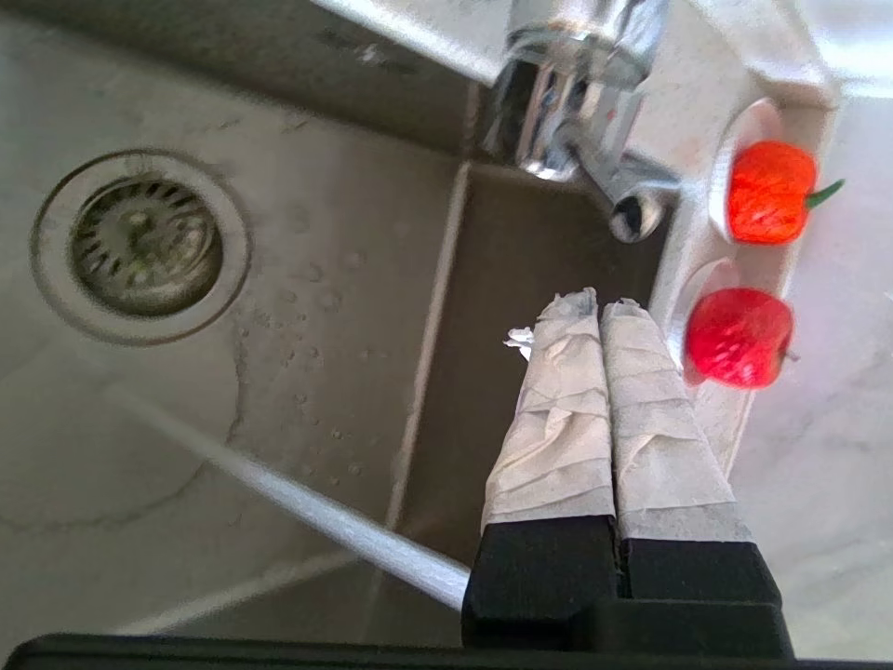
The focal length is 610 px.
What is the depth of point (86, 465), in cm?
38.3
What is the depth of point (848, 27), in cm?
38.4
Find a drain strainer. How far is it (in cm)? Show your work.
Pixel: (138, 231)
Endpoints: (72, 322), (207, 177)
Size in the image = √((207 - 72)² + (322 - 177)²) = 198 px
Real size ≈ 12.0 cm
Distance from the camera = focal length × real size / size in the image = 610 × 12.0 / 198 = 37.0 cm
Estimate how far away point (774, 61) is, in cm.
45.1
